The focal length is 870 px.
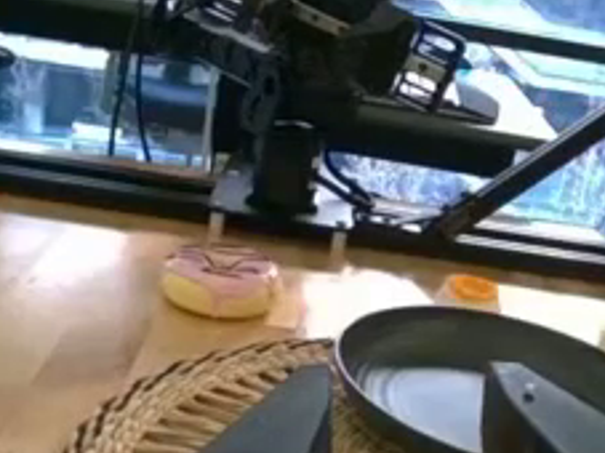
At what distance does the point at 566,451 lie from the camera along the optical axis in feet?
0.255

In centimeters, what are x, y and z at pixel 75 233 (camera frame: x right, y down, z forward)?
(-18.1, 0.6, 70.0)

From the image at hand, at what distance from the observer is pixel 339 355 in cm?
48.7

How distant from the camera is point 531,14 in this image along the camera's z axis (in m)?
3.359

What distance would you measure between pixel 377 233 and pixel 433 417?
0.309m

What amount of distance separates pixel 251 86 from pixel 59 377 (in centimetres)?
33.2

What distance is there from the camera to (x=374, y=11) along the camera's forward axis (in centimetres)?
58.7

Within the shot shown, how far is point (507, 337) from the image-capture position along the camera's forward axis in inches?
22.15

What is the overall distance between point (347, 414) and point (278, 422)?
400 millimetres

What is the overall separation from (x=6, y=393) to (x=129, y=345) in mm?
89

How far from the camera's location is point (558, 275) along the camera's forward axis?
0.788 m

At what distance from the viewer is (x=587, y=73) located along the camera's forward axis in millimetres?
3317

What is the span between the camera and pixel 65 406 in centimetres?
45.2

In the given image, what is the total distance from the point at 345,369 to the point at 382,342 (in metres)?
0.062

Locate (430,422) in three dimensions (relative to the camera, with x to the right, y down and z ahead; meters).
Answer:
(0.072, 0.109, 0.476)

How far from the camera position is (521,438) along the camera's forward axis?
3.46 inches

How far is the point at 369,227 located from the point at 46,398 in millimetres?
380

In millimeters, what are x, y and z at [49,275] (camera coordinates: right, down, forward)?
(-177, 35, 611)
